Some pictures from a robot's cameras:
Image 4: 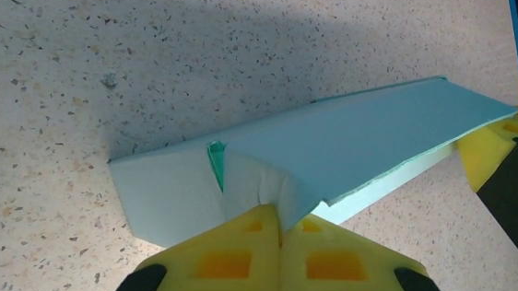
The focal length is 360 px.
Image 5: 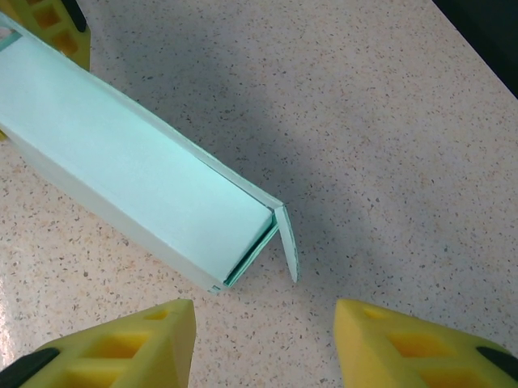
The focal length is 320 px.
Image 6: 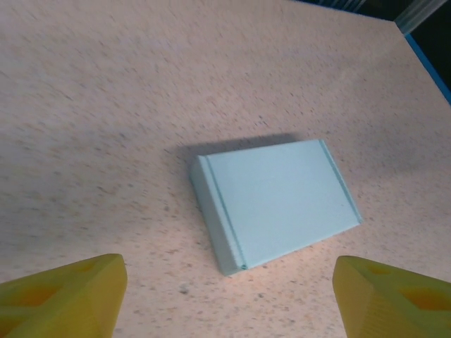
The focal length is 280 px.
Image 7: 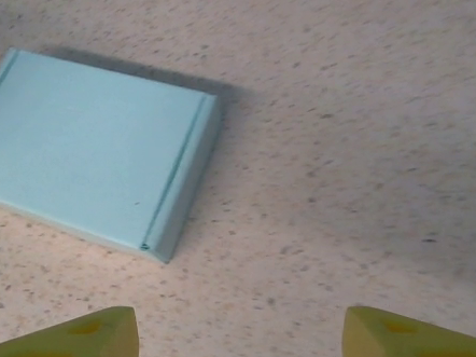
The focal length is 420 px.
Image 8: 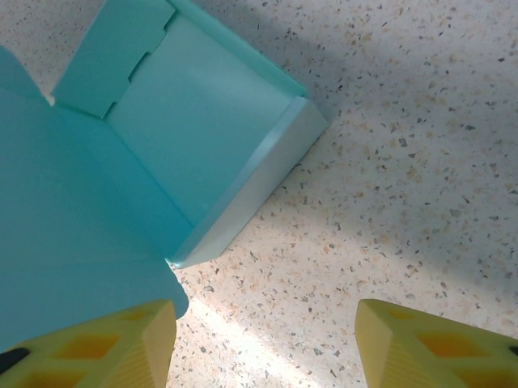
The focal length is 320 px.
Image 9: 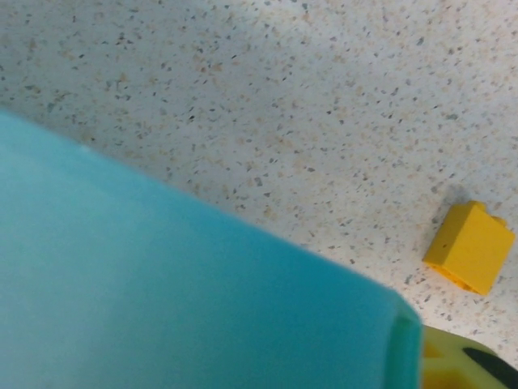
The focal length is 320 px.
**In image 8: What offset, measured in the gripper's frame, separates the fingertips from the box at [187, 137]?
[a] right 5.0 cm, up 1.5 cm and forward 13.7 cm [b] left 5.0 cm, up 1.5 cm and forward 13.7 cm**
[b] left 5.0 cm, up 1.5 cm and forward 13.7 cm

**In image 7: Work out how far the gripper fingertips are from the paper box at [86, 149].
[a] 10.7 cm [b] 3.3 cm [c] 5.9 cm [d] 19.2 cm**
[d] 19.2 cm

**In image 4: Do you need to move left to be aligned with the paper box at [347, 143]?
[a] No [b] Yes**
[a] No

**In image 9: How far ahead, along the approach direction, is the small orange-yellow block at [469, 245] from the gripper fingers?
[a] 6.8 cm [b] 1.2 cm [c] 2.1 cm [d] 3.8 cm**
[a] 6.8 cm

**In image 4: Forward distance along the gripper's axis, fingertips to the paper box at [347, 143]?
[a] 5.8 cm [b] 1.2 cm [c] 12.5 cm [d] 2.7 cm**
[d] 2.7 cm

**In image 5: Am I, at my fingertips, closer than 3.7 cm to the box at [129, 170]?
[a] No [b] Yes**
[a] No

